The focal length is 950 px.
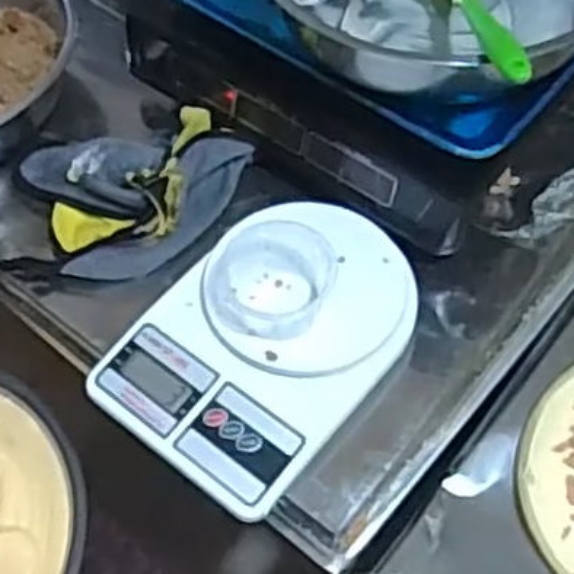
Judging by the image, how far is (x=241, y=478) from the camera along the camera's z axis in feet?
1.941

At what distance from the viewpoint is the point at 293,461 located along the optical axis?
59.3cm

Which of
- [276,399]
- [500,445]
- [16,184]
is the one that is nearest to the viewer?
[276,399]

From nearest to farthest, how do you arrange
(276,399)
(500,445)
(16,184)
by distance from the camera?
(276,399), (500,445), (16,184)

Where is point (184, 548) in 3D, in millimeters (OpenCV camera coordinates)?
(-146, 371, 1356)

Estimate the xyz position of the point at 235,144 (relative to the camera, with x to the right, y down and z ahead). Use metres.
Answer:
(-0.039, -0.108, 0.711)

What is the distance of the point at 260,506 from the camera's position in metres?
0.582

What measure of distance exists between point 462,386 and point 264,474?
0.509ft

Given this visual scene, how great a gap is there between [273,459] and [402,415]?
0.093 meters

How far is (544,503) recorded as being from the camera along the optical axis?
25.28 inches

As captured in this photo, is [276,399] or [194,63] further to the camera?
[194,63]

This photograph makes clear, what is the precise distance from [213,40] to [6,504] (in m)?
0.448

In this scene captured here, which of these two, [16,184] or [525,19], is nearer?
[525,19]

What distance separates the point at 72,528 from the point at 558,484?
0.422 m

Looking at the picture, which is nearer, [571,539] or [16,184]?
[571,539]

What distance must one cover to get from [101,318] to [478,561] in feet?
1.014

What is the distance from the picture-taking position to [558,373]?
70.2cm

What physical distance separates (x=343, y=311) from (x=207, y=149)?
0.165m

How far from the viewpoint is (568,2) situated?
66.2 centimetres

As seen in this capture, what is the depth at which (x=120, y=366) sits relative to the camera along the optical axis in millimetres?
638

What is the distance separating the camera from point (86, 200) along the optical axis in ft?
2.333

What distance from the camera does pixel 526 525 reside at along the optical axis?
642 millimetres

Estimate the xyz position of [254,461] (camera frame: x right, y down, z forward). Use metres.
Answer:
(-0.021, 0.109, 0.597)
